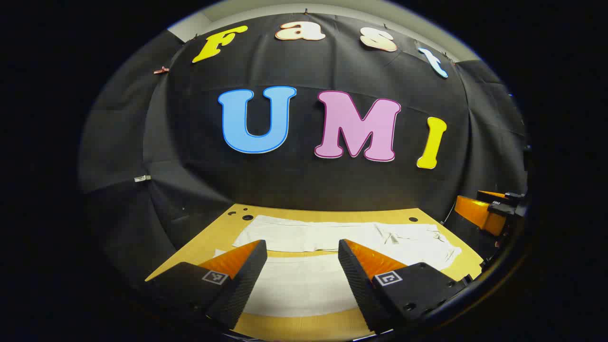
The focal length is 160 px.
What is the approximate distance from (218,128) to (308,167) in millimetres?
445

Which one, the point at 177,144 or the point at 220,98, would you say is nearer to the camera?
the point at 220,98

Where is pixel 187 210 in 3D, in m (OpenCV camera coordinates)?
(-0.672, 0.233, 0.669)

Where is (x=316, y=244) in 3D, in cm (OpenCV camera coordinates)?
(4.5, 27.5, 47.8)

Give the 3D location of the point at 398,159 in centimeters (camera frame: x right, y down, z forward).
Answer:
(42.3, -7.8, 58.1)

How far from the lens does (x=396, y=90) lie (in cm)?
46.1

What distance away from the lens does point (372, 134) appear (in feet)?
1.796

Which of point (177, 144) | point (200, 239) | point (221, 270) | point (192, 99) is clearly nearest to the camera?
point (221, 270)

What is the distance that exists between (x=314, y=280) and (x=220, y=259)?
0.330 m

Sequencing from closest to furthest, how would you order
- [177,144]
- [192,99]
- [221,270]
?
1. [221,270]
2. [192,99]
3. [177,144]

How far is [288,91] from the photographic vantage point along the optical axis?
50.2cm

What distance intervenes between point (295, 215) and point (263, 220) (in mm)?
154

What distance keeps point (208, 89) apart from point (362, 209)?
3.271ft

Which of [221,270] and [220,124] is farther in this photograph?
[220,124]

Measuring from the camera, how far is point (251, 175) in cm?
66.1

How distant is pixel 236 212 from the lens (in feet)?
2.282

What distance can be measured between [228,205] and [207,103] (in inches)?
24.41

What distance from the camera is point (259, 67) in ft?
1.497

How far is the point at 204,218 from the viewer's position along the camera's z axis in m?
0.724

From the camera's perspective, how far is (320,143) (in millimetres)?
578

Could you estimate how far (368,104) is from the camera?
0.501 m

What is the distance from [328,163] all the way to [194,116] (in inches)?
26.76

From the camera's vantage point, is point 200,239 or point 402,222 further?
point 402,222
